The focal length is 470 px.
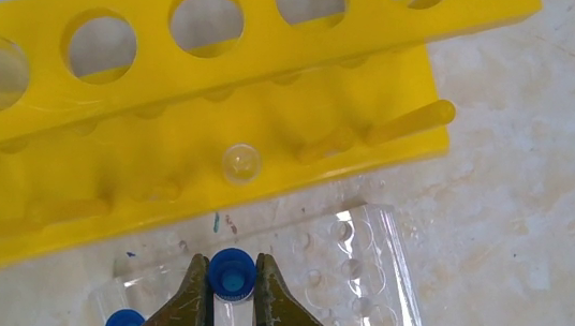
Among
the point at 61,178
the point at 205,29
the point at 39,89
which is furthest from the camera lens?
the point at 205,29

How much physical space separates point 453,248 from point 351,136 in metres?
0.08

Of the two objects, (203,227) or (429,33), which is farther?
(203,227)

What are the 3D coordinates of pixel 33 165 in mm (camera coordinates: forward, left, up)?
(201, 115, -1)

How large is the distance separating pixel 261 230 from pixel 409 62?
0.343 ft

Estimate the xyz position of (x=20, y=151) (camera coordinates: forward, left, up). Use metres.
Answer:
(0.201, 0.120, 0.005)

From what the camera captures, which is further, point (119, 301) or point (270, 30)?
point (119, 301)

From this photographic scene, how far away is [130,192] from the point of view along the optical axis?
206 mm

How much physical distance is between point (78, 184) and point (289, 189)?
96 mm

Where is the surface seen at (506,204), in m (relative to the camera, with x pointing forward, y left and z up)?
(0.239, -0.109, -0.021)

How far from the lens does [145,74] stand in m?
0.13

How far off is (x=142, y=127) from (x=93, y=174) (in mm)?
31

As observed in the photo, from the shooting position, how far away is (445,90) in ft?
0.78

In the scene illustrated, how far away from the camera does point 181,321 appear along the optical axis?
0.290ft

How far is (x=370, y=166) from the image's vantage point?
222 mm

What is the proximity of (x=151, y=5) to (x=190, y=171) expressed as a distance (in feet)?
0.29

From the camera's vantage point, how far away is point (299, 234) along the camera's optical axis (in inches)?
8.90

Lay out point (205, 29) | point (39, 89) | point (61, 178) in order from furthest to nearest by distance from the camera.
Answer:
point (205, 29), point (61, 178), point (39, 89)

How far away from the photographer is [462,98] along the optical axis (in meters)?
0.24

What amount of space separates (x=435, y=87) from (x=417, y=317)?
0.11 metres

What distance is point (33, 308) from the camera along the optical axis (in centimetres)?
20.9

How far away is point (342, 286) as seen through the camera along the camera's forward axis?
227mm

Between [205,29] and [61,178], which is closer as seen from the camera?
[61,178]
